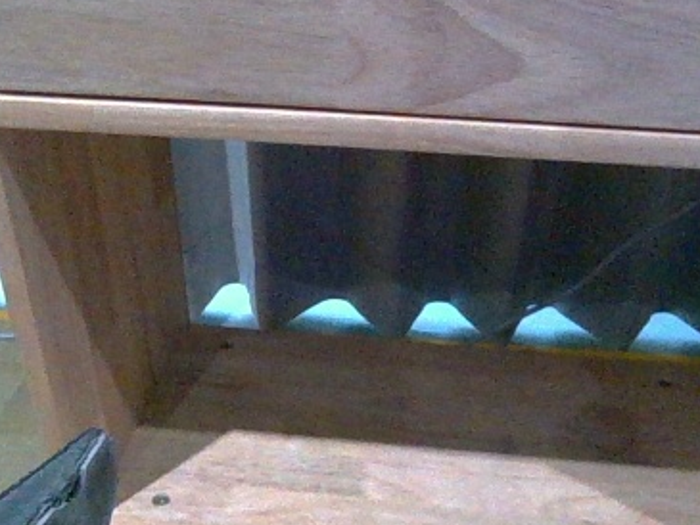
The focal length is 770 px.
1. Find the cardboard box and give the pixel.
not in this picture
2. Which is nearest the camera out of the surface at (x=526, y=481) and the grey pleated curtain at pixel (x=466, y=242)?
surface at (x=526, y=481)
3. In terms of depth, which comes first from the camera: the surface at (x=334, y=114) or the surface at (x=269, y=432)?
surface at (x=334, y=114)
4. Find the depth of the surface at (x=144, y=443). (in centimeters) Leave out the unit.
65.9
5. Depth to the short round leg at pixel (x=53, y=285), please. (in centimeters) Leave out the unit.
not visible
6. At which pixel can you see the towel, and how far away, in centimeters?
no towel in this image
